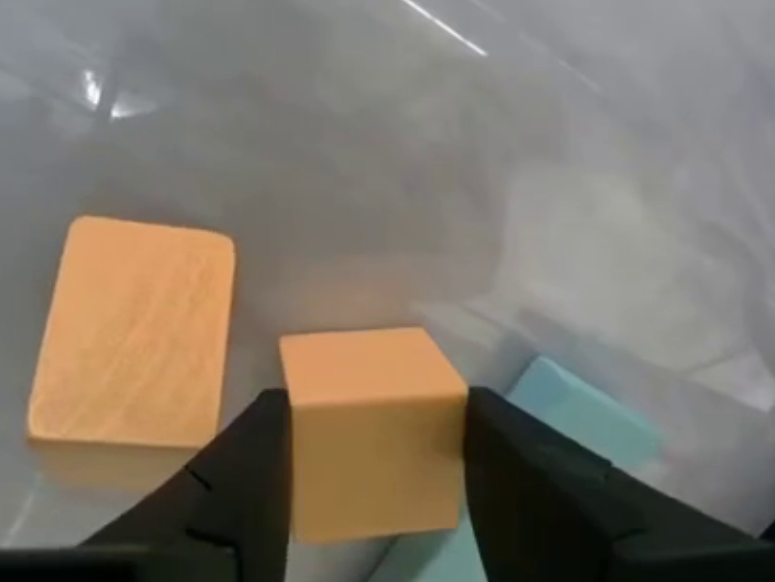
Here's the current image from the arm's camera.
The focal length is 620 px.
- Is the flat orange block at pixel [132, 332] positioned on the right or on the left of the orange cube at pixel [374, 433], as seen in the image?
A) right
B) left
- B) left
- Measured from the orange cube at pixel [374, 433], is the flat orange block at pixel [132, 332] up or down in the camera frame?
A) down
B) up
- B) up
